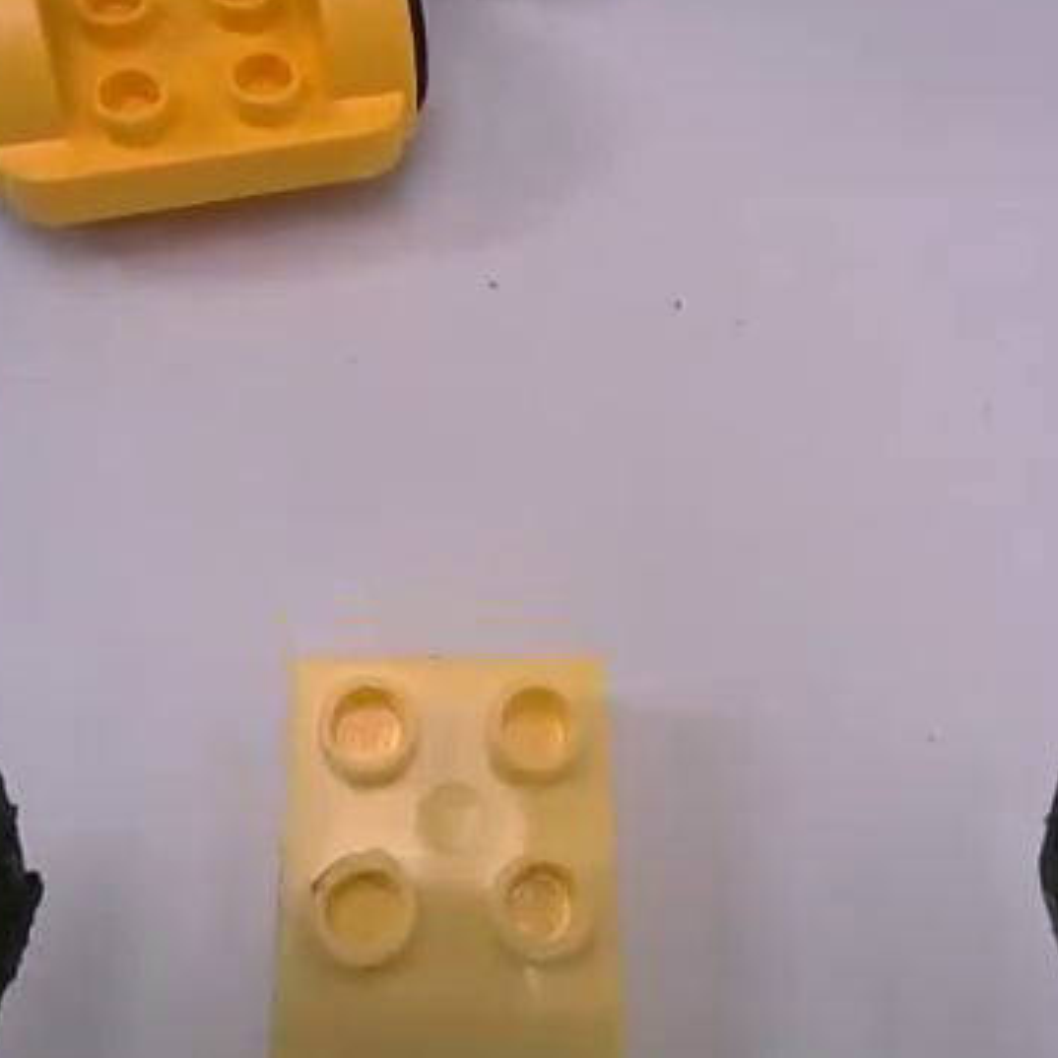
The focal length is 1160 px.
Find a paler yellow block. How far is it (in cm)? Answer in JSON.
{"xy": [447, 964], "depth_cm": 10.2}
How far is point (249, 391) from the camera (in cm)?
15.0
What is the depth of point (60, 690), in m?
0.13
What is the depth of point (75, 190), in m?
0.14
